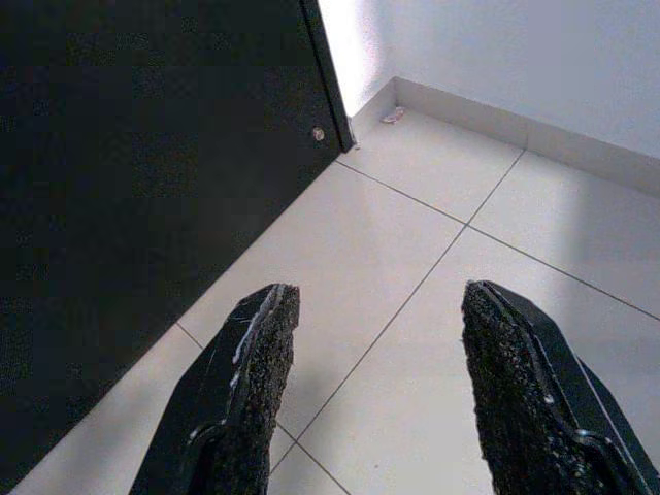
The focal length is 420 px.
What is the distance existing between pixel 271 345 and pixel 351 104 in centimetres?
106.7

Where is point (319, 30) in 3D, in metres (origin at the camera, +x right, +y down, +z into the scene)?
(-0.029, -0.436, 0.875)

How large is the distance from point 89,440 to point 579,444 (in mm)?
1038

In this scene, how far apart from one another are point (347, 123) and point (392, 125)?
0.529 feet

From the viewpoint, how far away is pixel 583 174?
952 millimetres

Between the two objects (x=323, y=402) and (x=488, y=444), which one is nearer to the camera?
(x=488, y=444)

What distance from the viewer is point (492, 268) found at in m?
0.88

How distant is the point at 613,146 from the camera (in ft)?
2.88

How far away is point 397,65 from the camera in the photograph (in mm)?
1101

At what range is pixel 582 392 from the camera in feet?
0.22

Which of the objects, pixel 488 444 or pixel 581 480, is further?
pixel 488 444

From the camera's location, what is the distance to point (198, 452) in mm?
63

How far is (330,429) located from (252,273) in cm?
40.2

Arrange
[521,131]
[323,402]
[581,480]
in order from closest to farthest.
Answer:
[581,480] < [323,402] < [521,131]

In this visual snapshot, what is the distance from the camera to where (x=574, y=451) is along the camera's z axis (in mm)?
62

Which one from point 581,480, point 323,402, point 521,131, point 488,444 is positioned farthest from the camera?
point 521,131

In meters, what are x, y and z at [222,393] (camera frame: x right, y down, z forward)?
(-0.019, 0.026, 0.071)

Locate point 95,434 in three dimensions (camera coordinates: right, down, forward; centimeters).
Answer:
(-49.6, 41.0, 86.0)

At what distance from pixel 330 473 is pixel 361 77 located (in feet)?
2.93

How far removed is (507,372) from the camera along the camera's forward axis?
0.262ft

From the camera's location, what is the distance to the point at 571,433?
0.06m

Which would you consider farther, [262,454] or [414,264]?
[414,264]

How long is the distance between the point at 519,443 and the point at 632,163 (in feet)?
3.35
